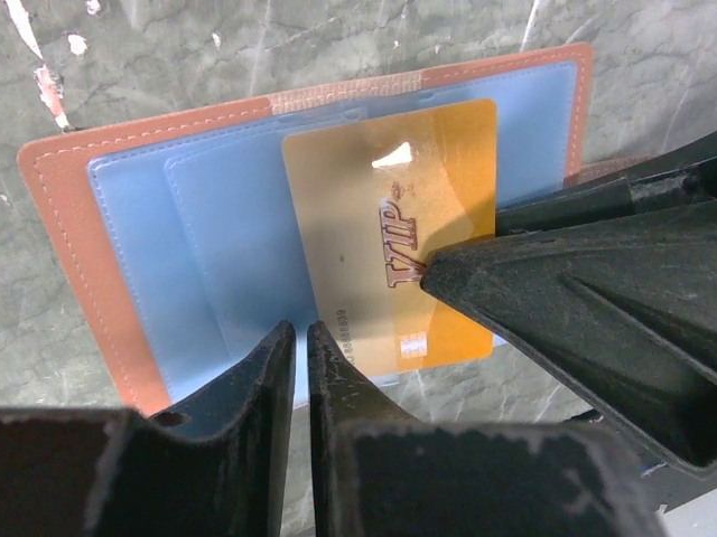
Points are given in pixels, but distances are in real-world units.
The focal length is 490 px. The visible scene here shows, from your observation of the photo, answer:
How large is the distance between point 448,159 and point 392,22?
39 millimetres

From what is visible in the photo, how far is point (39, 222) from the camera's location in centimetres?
11.3

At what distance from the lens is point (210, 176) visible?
12.4 cm

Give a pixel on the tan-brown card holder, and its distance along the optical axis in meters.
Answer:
(71, 190), 0.113 meters

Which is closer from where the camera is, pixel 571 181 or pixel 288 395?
pixel 288 395

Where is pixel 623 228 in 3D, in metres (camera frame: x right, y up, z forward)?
(0.059, 0.009, 0.114)

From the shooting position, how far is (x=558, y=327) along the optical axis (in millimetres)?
127

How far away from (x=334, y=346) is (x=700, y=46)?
165mm

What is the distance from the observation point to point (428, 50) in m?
0.135

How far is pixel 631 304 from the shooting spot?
118 millimetres

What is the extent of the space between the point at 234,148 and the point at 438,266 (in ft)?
0.207

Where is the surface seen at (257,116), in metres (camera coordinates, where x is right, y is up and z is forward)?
(-0.026, 0.039, 0.122)

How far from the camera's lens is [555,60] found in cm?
15.2

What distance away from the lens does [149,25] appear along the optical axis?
0.347ft

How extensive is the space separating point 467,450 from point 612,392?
110 millimetres

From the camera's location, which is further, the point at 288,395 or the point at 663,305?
the point at 288,395

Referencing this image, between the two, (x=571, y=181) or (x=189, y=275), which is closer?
(x=189, y=275)

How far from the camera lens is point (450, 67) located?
0.451ft
